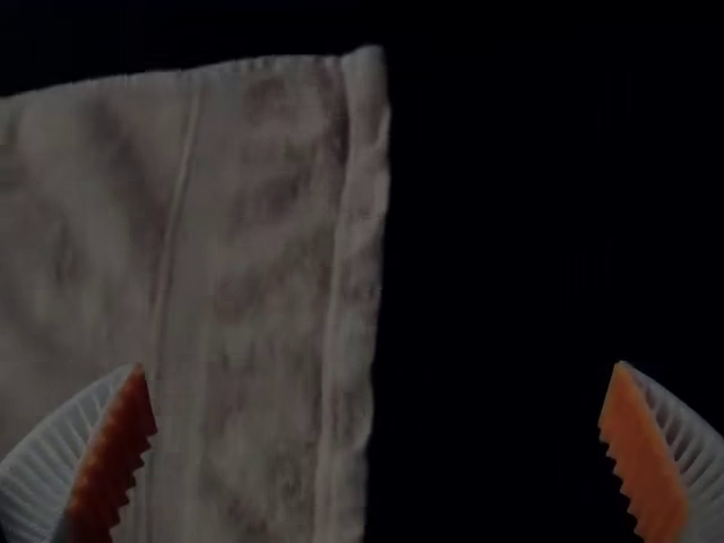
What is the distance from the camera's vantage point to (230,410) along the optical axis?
0.703ft

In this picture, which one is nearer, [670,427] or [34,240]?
[670,427]

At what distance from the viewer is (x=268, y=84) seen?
0.821 feet

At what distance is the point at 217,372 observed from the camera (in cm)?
22.0

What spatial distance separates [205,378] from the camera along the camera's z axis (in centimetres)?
22.0

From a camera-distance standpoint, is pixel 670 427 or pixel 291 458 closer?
pixel 670 427

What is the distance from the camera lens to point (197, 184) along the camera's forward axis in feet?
0.798

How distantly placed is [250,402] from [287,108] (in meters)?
0.118

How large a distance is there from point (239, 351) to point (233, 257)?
3.6cm

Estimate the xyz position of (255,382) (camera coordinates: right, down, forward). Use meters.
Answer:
(-0.041, 0.034, 0.215)

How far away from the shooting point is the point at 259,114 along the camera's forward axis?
0.247 meters

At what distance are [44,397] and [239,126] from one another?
0.146m

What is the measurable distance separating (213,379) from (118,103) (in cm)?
14.6

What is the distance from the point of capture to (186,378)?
0.222 m

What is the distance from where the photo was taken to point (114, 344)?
23.3cm

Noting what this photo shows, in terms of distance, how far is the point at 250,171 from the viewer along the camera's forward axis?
24.0 centimetres

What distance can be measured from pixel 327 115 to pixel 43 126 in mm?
158

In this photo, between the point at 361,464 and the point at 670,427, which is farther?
the point at 361,464

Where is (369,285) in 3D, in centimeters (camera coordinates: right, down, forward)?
(-0.1, 0.0, 21.3)

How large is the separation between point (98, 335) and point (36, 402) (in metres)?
0.047

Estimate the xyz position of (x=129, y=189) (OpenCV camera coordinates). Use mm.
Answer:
(-104, -41, 248)
